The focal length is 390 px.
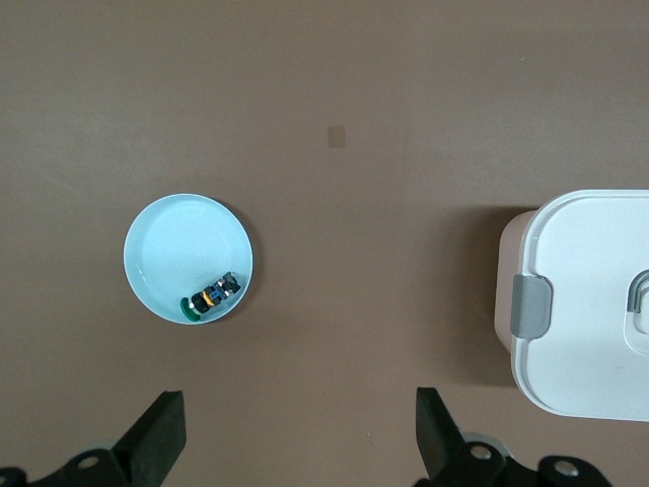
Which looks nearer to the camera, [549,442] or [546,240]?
[546,240]

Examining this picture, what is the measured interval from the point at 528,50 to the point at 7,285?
0.81m

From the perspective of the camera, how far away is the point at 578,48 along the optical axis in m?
0.50

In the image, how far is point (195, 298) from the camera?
21.08 inches

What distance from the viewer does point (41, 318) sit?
1.923 feet

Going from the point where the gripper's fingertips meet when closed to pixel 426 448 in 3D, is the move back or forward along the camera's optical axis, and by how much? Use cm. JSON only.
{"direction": "back", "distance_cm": 3.1}

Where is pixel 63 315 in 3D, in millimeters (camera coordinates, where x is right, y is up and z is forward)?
(-396, -100, 583)

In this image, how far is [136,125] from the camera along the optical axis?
546 millimetres

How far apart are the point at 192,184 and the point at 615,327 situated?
0.53 metres

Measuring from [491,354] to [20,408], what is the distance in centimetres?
71.4

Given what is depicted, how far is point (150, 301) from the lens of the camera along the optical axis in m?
0.56

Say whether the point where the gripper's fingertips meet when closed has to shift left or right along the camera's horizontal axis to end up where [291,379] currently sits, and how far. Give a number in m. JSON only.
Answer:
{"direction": "left", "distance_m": 0.042}

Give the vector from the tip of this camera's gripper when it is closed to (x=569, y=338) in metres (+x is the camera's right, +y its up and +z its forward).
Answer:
(0.253, -0.029, 0.228)

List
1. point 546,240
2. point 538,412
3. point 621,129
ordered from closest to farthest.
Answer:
point 546,240 < point 621,129 < point 538,412

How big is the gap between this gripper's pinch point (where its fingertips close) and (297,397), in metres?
0.44

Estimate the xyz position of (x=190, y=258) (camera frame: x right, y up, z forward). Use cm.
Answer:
(-19.7, -1.5, 56.2)

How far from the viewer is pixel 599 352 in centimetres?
39.3

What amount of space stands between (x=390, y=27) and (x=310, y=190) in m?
0.24

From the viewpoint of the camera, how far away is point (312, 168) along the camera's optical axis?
0.54 meters

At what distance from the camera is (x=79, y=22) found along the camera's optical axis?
536 millimetres

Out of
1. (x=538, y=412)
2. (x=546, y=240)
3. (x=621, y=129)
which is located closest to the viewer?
(x=546, y=240)

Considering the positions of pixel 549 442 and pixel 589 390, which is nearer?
pixel 589 390

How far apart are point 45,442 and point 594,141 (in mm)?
913

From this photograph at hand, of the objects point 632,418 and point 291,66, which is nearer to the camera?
point 632,418

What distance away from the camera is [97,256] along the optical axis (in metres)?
0.57

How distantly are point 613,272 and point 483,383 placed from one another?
0.822 feet

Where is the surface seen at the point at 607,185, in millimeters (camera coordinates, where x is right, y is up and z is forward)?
(372, 83, 518)
